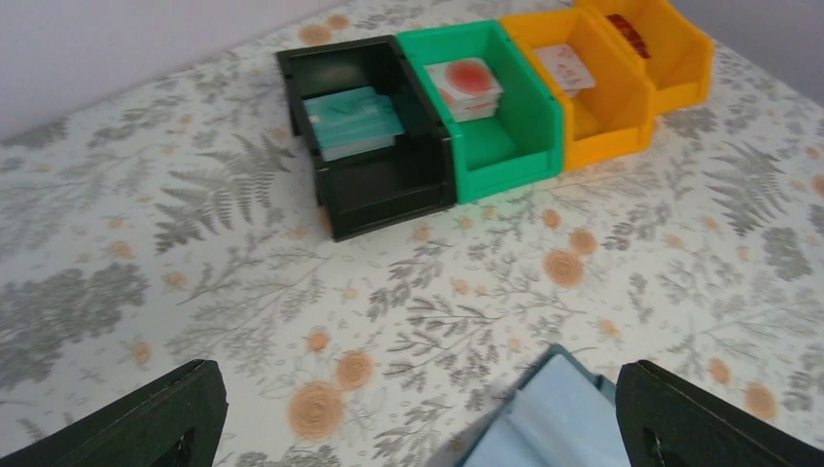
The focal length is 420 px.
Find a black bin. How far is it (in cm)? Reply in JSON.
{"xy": [359, 182], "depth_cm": 42.7}
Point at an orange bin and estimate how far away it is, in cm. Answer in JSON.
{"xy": [607, 114], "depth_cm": 49.3}
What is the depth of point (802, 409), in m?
0.372
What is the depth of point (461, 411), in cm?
33.4
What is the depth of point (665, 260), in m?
0.430
